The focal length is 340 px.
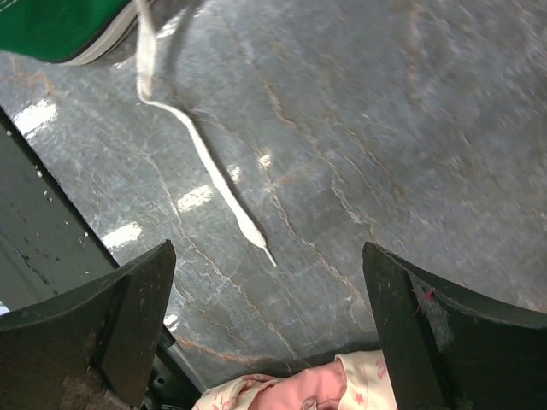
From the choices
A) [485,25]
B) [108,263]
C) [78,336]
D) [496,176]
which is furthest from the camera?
[108,263]

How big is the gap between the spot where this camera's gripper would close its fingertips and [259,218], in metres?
0.084

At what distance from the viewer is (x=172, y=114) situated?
212 mm

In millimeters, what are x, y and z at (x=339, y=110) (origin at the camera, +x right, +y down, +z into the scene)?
(40, -57, 199)

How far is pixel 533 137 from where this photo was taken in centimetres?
19.3

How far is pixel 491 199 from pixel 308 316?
0.150m

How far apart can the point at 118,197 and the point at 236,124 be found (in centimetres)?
10.3

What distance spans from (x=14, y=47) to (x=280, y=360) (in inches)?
10.70

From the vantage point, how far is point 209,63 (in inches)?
7.78

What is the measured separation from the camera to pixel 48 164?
234mm

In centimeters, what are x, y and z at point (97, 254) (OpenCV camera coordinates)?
(-13.6, 3.8, 25.8)

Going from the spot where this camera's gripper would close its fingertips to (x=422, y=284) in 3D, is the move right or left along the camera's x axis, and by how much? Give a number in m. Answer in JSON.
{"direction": "right", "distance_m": 0.045}

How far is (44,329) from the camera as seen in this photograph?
0.216ft

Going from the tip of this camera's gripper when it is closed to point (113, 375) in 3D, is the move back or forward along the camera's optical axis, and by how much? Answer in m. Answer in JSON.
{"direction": "back", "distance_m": 0.056}

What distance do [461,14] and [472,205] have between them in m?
0.111

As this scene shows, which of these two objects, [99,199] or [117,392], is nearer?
[117,392]

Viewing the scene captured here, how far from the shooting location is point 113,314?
9.3cm

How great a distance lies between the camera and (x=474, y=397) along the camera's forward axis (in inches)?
2.80

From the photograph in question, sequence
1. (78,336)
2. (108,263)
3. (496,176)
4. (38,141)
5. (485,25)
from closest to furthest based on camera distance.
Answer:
1. (78,336)
2. (485,25)
3. (496,176)
4. (38,141)
5. (108,263)

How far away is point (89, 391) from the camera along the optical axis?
0.266 feet

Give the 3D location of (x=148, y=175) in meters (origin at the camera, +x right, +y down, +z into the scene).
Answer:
(-0.085, -0.021, 0.229)

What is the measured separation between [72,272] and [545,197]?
1.117 feet

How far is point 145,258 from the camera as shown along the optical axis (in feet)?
0.410

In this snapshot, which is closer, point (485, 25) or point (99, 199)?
point (485, 25)

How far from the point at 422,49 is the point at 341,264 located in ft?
0.472

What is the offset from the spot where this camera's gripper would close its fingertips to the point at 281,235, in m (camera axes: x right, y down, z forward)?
(0.009, 0.000, 0.086)
